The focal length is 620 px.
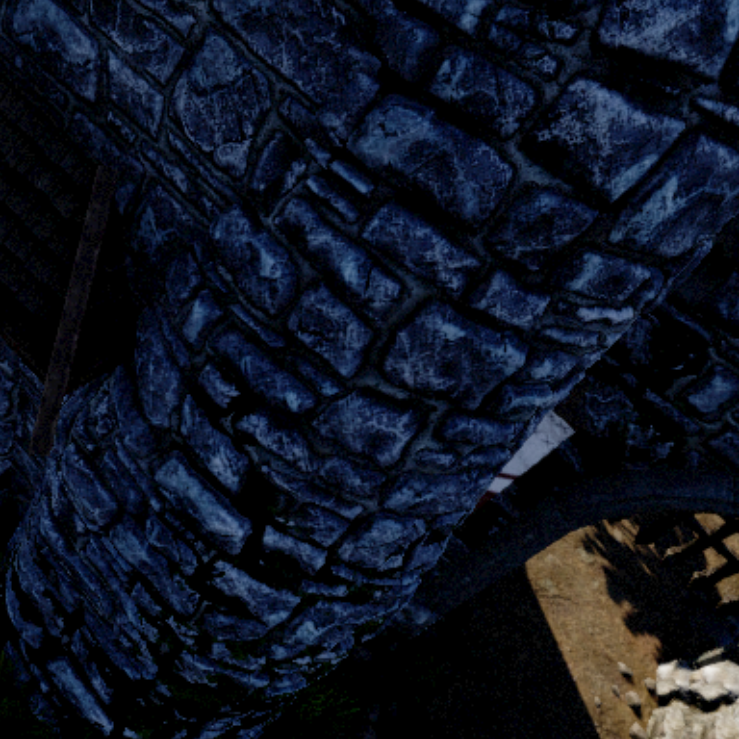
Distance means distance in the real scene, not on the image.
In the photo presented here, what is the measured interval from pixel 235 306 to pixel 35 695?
626 cm

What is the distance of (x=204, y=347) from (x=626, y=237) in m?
2.81

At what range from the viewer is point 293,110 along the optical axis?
3563 mm

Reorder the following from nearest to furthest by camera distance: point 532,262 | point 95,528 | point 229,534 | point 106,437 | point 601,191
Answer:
1. point 601,191
2. point 532,262
3. point 229,534
4. point 106,437
5. point 95,528

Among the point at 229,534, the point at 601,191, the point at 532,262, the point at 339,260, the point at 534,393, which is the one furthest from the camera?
the point at 229,534

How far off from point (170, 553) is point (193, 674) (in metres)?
1.59

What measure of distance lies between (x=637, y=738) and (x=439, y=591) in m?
5.58

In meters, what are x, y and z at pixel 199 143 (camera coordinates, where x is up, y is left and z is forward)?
(1.58, 1.19, 4.03)

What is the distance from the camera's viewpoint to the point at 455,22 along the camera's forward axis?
285 cm

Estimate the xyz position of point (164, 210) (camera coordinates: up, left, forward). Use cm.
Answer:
(123, 159, 450)

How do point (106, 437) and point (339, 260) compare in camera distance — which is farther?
point (106, 437)

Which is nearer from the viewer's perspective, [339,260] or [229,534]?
[339,260]

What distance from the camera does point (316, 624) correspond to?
5311 millimetres

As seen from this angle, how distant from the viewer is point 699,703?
41.1ft

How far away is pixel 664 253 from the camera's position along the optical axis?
131 inches

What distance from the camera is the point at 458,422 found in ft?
13.5

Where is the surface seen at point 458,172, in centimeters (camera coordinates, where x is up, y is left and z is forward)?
(103, -45, 315)

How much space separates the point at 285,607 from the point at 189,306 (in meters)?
2.50

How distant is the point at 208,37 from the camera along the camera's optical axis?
360 centimetres

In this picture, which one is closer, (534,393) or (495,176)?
(495,176)

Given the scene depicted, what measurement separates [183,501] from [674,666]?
11.9m

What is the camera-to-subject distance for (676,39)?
2623 millimetres

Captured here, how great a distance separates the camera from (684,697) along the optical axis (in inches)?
507
